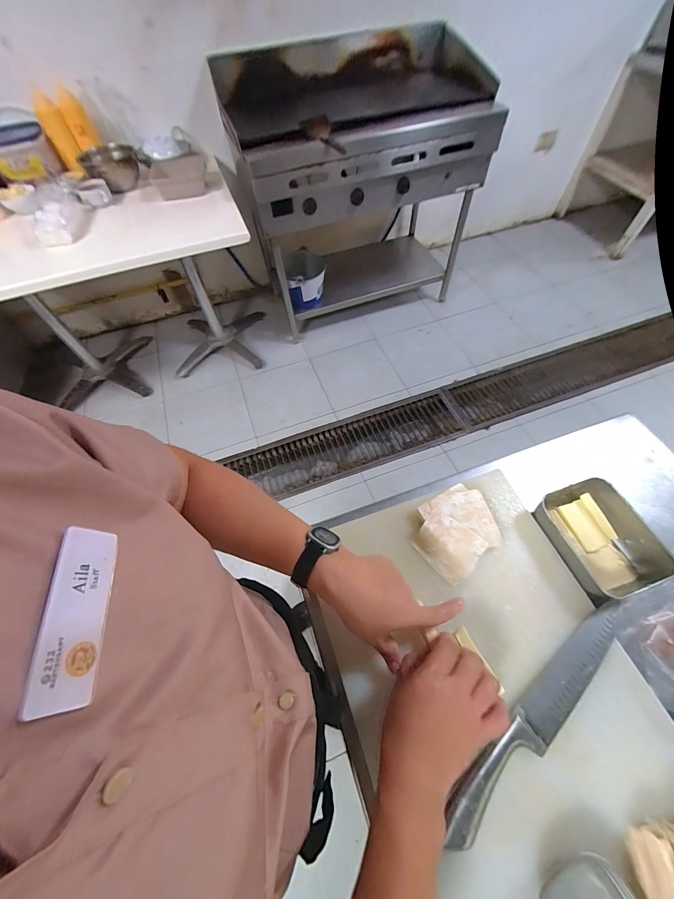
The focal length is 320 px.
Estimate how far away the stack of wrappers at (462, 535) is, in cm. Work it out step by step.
Edge pixels: (422, 557), (485, 500)
Physical size parallel to the image plane ≈ 11.2 cm
Apparent size = √((485 - 422)² + (557 - 500)²) = 85 px
Depth = focal length × physical size / apparent size = 320 × 11.2 / 85 = 42.2 cm
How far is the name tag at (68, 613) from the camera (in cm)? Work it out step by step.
Edge pixels: (95, 530), (52, 717)
Physical size parallel to the image plane ≈ 8.8 cm
Apparent size = √((95 - 52)² + (717 - 530)²) = 192 px
Depth = focal length × physical size / apparent size = 320 × 8.8 / 192 = 14.7 cm
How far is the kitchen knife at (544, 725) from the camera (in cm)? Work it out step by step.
Edge pixels: (621, 603), (444, 844)
Physical size parallel to the image plane ≈ 30.6 cm
Apparent size = √((621 - 444)² + (844 - 603)²) = 299 px
Depth = focal length × physical size / apparent size = 320 × 30.6 / 299 = 32.7 cm
